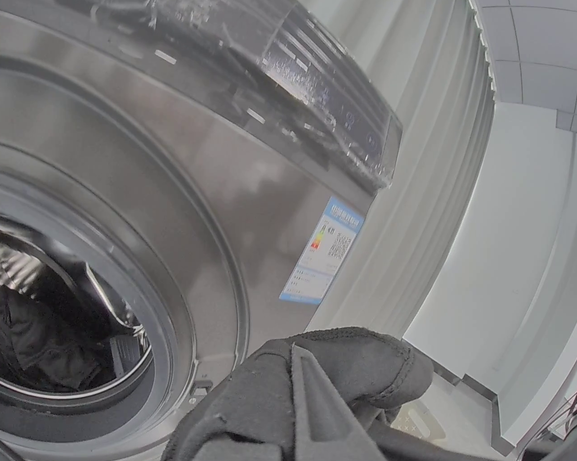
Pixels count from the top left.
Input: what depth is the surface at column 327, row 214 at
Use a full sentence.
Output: From the viewpoint of this photo, the surface at column 327, row 214 is 21.7 cm away.
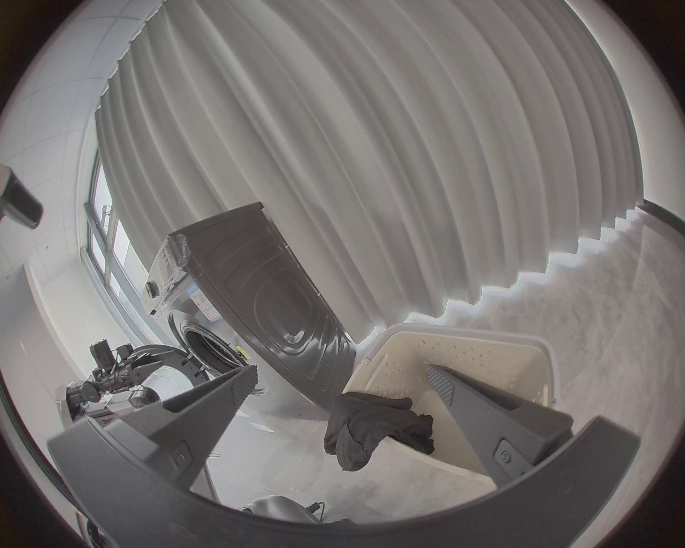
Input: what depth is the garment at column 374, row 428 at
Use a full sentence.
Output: From the viewpoint of this photo, the garment at column 374, row 428 is 25.7 cm away.
